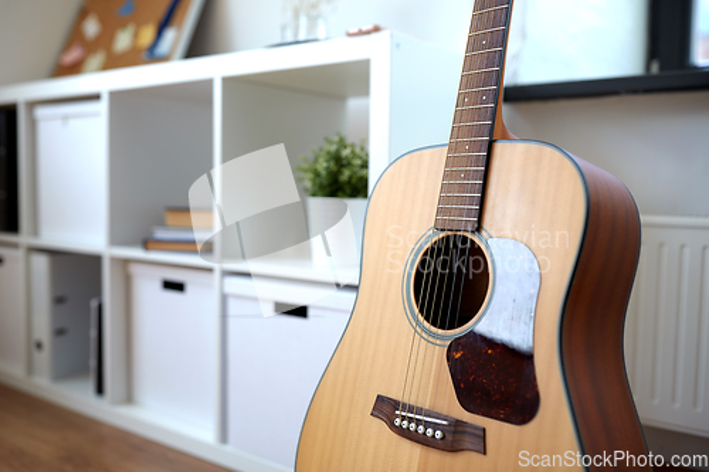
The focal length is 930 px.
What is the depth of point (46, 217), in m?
1.931
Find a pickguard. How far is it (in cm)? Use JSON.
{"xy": [501, 342], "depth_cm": 101.3}
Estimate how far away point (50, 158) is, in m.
1.893
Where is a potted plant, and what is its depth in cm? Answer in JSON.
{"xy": [335, 196], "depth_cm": 145.4}
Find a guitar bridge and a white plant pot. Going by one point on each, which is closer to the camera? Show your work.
Guitar bridge: pixel (428, 427), depth ≈ 104.8 cm
White plant pot: pixel (336, 230), depth ≈ 141.6 cm
Comparison: 104.8 < 141.6
Closer to the camera: guitar bridge
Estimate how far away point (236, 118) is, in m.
1.520
